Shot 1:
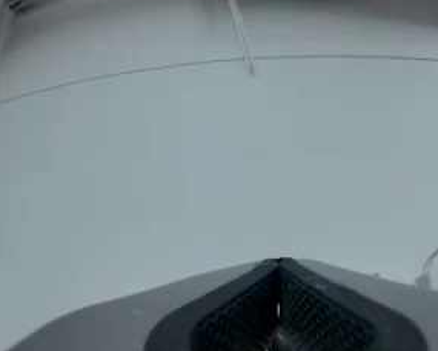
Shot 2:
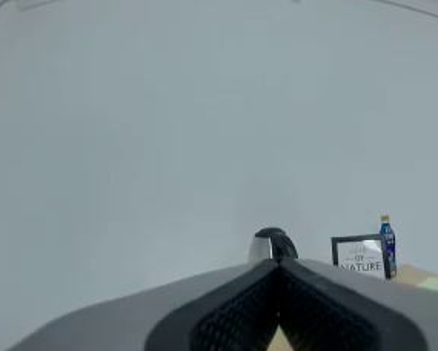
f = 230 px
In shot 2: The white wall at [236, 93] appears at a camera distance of 90 cm.
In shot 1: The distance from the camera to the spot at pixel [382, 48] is 120 cm.
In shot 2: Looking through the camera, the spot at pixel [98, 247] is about 89 cm away.
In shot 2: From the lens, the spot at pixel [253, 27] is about 92 cm away.
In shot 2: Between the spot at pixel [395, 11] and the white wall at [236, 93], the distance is 109 cm.
